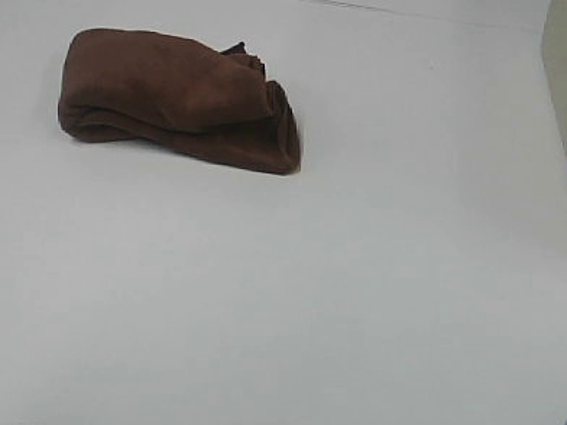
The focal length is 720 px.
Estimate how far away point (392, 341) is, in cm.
41.9
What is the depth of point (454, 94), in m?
0.567
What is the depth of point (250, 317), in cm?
42.7
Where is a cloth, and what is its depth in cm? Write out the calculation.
Position in the image: (171, 91)
Edges: (62, 75), (292, 114)
Apparent size = √((292 - 62)² + (114 - 75)²) = 233 px
Real size ≈ 16.7 cm
Distance = focal length × real size / apparent size = 720 × 16.7 / 233 = 51.6 cm
